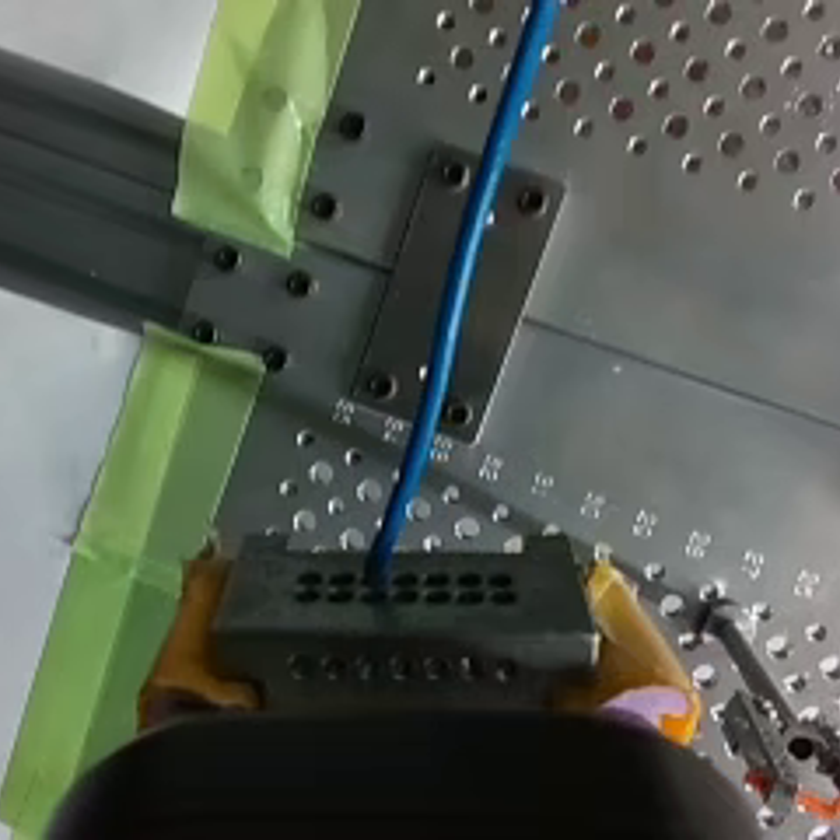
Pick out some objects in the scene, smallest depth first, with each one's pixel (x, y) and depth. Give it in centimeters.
1. green tape: [271, 68], 39.0 cm
2. gray metal plate: [390, 379], 39.2 cm

